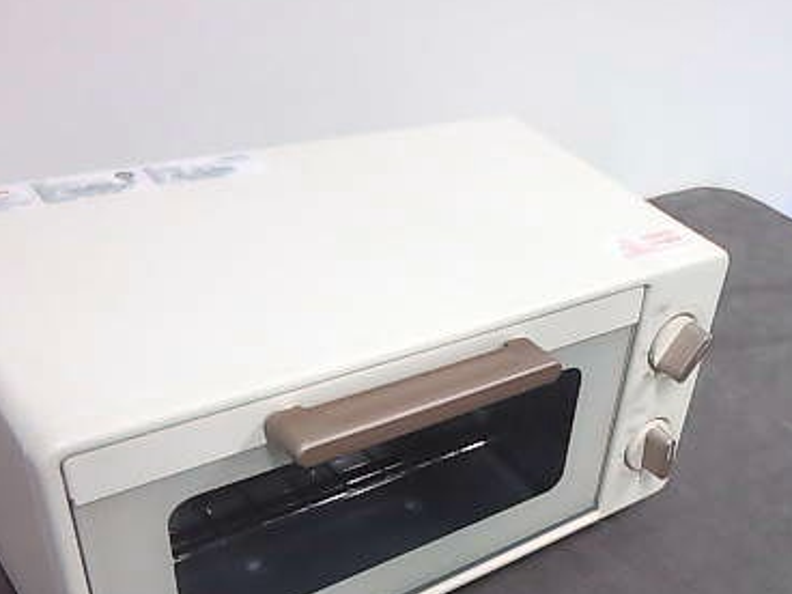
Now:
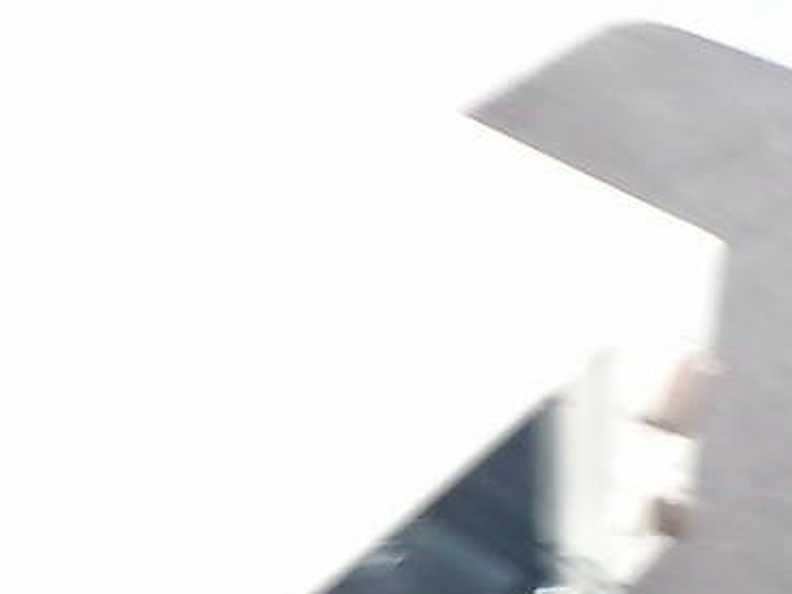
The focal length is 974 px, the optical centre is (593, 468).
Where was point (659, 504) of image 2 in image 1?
[649, 441]
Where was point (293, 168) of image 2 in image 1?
[469, 162]
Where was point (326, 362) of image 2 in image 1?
[467, 250]
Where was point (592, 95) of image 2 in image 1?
hidden
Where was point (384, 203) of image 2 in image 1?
[521, 189]
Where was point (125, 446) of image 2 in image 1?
[343, 258]
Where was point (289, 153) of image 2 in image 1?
[468, 154]
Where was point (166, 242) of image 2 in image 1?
[383, 178]
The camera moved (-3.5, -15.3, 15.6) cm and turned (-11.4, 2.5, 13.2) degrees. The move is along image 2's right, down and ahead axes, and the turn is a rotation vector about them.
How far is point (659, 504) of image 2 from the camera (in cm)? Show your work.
In image 1: (649, 441)
Lens distortion: small
Corrected for the turn = (649, 441) rotated by (11.4, -2.5, -13.2) degrees = (577, 238)
Shift in y = 238 − 504 = -266 px
Pixels from centre = 238 − 468 = -230 px
Depth = (focal length × move down − pixels from centre × move ahead) ÷ shift = (974 × (-15.3) − (-230) × 15.6) ÷ (-266) = (-14902.2 − (-3588)) ÷ (-266) = -11314.2 ÷ (-266) = 42.5 cm
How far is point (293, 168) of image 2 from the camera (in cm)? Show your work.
In image 1: (469, 162)
Lens distortion: small
Corrected for the turn = (469, 162) rotated by (11.4, -2.5, -13.2) degrees = (316, -24)
Shift in y = -24 − 168 = -192 px
Pixels from centre = -24 − 468 = -492 px
Depth = (focal length × move down − pixels from centre × move ahead) ÷ shift = (974 × (-15.3) − (-492) × 15.6) ÷ (-192) = (-14902.2 − (-7675.2)) ÷ (-192) = -7227 ÷ (-192) = 37.6 cm
